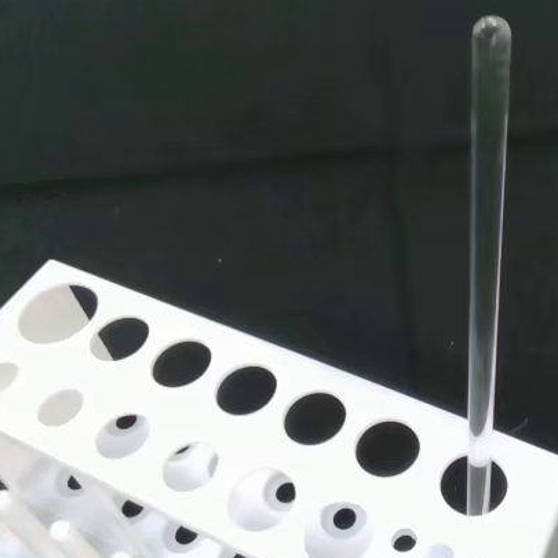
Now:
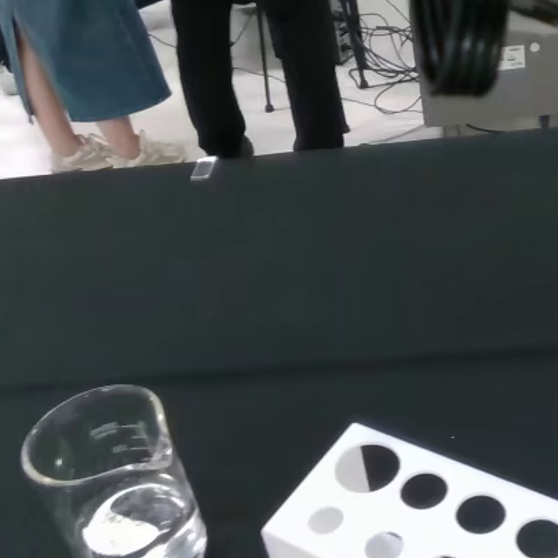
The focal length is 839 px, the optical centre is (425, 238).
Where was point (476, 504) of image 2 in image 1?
[185, 352]
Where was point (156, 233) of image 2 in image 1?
out of view
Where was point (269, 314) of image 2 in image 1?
[22, 121]
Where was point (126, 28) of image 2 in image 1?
out of view
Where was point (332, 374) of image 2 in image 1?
[89, 191]
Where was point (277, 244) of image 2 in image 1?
[41, 35]
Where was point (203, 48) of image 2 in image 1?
out of view
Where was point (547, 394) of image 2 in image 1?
[331, 210]
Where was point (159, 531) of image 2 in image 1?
out of view
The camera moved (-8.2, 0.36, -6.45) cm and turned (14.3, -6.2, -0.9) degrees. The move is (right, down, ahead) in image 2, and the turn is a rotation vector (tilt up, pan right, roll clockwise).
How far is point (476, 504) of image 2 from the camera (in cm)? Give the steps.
Same point in image 1: (185, 352)
Lens distortion: small
Corrected for the turn = (185, 352) rotated by (-14.3, 6.2, 0.9) degrees = (265, 568)
Parallax in x = 265 - 476 = -211 px
Pixels from centre = 265 - 425 = -160 px
Depth = (focal length * move right - pixels from centre * move ahead) / parallax = (839 * (-8.2) - (-160) * (-6.45)) / (-211) = (-6879.8 - 1032) / (-211) = -7911.8 / (-211) = 37.5 cm
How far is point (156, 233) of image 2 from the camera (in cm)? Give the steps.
Same point in image 1: out of view, so can't triangulate
Depth ≈ 77.3 cm
